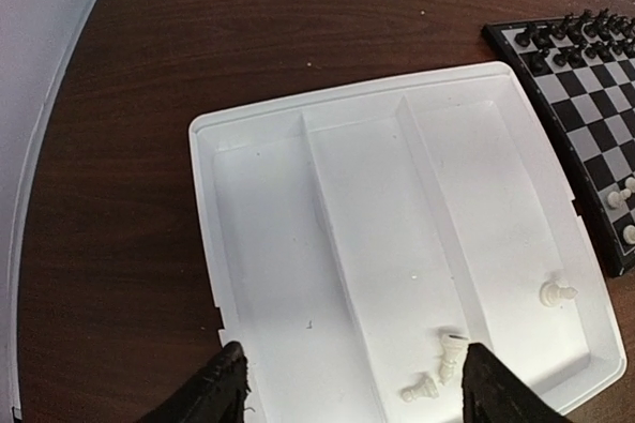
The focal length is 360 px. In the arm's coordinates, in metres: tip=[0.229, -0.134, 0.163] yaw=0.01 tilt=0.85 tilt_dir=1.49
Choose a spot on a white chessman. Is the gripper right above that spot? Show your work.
White chessman: pixel (424, 390)
Going straight down, the gripper lands at: (333, 342)
Error right in the picture ~ 0.063 m
Error up in the picture ~ -0.037 m
Picture right, in the arm's axes = (cos(yaw), sin(yaw)) = (cos(0.01), sin(0.01)) = (1.000, 0.010)
Picture up, in the arm's axes = (-sin(yaw), cos(yaw)) = (-0.010, 1.000)
Move = error right * picture right + error up * picture up = 0.063 * (1.000, 0.010) + (-0.037) * (-0.010, 1.000) = (0.063, -0.036) m
New position = tip + move = (0.229, -0.134) + (0.063, -0.036) = (0.292, -0.170) m
Length of the move = sqrt(0.063**2 + (-0.036)**2) = 0.073 m
Lined up (within 0.02 m)? 0.073 >= 0.02, so no
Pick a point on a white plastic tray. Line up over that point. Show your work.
White plastic tray: pixel (381, 214)
Going straight down, the gripper lands at: (333, 342)
Error right in the picture ~ 0.034 m
Error up in the picture ~ 0.093 m
Picture right, in the arm's axes = (cos(yaw), sin(yaw)) = (cos(0.01), sin(0.01)) = (1.000, 0.010)
Picture up, in the arm's axes = (-sin(yaw), cos(yaw)) = (-0.010, 1.000)
Move = error right * picture right + error up * picture up = 0.034 * (1.000, 0.010) + 0.093 * (-0.010, 1.000) = (0.033, 0.093) m
New position = tip + move = (0.229, -0.134) + (0.033, 0.093) = (0.262, -0.041) m
Length of the move = sqrt(0.033**2 + 0.093**2) = 0.099 m
Lined up to begin with (within 0.02 m)? 0.099 >= 0.02, so no
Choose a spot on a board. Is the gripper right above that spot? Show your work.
Board: pixel (610, 111)
Going straight down, the gripper lands at: (333, 342)
Error right in the picture ~ 0.288 m
Error up in the picture ~ 0.203 m
Picture right, in the arm's axes = (cos(yaw), sin(yaw)) = (cos(0.01), sin(0.01)) = (1.000, 0.010)
Picture up, in the arm's axes = (-sin(yaw), cos(yaw)) = (-0.010, 1.000)
Move = error right * picture right + error up * picture up = 0.288 * (1.000, 0.010) + 0.203 * (-0.010, 1.000) = (0.286, 0.206) m
New position = tip + move = (0.229, -0.134) + (0.286, 0.206) = (0.515, 0.072) m
Length of the move = sqrt(0.286**2 + 0.206**2) = 0.352 m
Lined up (within 0.02 m)? 0.352 >= 0.02, so no
